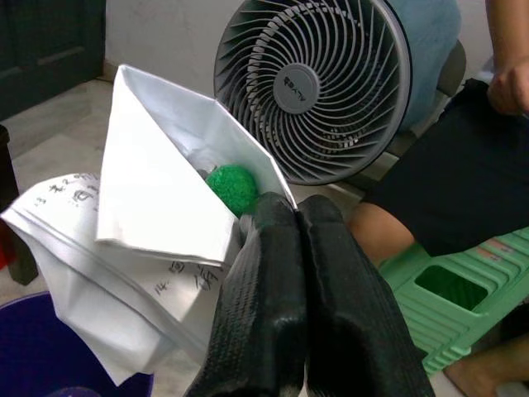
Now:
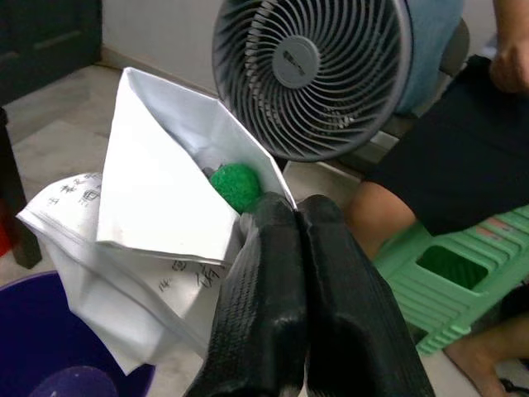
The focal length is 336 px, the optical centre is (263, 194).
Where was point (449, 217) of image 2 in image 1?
[448, 238]
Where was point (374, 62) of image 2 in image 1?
[373, 90]
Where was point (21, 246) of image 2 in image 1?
[18, 261]
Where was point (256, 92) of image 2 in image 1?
[257, 114]
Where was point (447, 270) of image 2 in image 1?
[446, 290]
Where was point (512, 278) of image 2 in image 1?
[512, 299]
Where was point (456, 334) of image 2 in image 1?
[456, 355]
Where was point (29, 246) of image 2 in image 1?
[25, 261]
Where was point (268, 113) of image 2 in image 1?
[268, 135]
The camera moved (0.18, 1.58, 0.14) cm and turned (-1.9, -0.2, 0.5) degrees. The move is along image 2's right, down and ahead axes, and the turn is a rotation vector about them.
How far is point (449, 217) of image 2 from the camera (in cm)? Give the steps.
Same point in image 1: (448, 238)
Lens distortion: small
Corrected for the turn = (448, 238) rotated by (1.9, 0.2, -0.5) degrees = (449, 225)
Shift in y = 225 - 217 = 8 px, too small to triangulate
Estimated depth ≈ 60.4 cm
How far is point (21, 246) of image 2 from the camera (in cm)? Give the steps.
Same point in image 1: (18, 261)
Lens distortion: small
Corrected for the turn = (18, 261) rotated by (1.9, 0.2, -0.5) degrees = (22, 251)
Shift in y = 251 - 246 = 5 px, too small to triangulate
Estimated depth ≈ 77.4 cm
